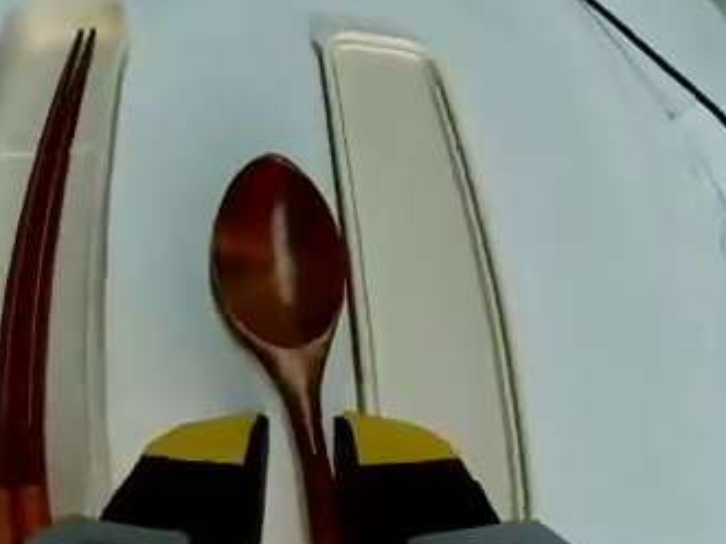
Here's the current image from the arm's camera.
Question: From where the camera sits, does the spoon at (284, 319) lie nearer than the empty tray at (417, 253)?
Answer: Yes

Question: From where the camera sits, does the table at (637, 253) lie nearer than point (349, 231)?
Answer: No

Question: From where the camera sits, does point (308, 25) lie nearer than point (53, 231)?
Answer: No

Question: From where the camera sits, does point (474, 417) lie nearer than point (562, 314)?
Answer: Yes

